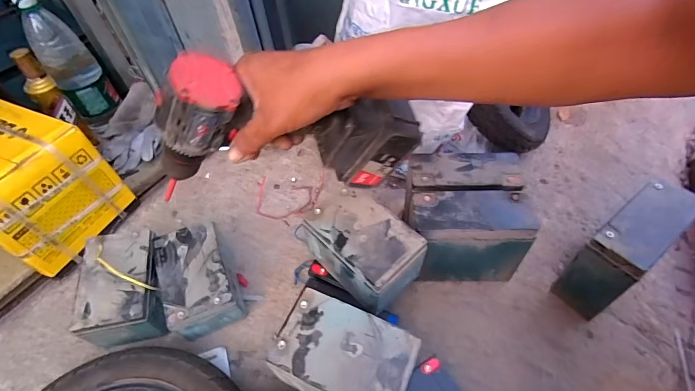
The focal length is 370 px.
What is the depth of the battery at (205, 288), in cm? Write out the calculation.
Edge pixels: (182, 227), (212, 332)
Real span ~ 17.5 cm
Span in pixels = sqrt((212 - 182)**2 + (332 - 227)**2) = 109 px
Depth = focal length * real span / span in pixels = 370 * 17.5 / 109 = 59.4 cm
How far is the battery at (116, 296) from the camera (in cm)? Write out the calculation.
Edge pixels: (120, 232), (120, 345)
Real span ~ 17.7 cm
Span in pixels = 345 - 232 = 113 px
Depth = focal length * real span / span in pixels = 370 * 17.7 / 113 = 58.0 cm
